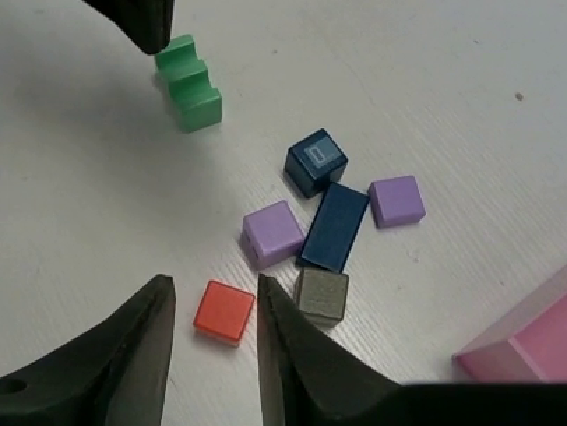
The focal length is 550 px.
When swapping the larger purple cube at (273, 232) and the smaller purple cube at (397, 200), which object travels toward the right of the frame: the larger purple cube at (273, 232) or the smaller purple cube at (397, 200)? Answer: the larger purple cube
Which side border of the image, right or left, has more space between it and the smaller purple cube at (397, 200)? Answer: left
